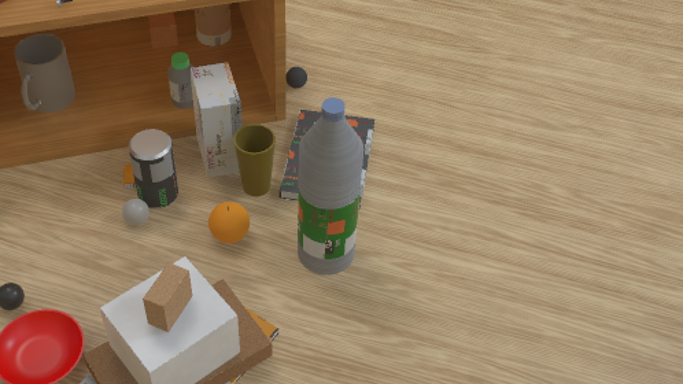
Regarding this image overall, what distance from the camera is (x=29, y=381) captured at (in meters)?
1.180

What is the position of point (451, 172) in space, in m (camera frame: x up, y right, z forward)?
(0.034, 0.185, 1.479)

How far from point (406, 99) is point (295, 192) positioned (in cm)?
31.5

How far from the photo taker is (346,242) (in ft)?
4.213

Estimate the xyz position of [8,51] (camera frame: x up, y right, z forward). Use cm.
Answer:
(26.4, -62.6, 160.6)

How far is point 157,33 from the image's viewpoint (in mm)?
1605

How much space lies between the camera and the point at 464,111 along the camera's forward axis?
157.7 cm

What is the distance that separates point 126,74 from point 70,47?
140 mm

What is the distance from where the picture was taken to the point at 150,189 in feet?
4.457

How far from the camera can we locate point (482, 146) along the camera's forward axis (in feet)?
4.995

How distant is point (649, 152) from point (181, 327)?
2.883ft

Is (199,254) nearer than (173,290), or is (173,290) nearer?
(173,290)

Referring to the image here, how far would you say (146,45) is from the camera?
5.356 feet

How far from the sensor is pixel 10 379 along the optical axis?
1.172 m

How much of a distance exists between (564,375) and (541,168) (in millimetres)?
389
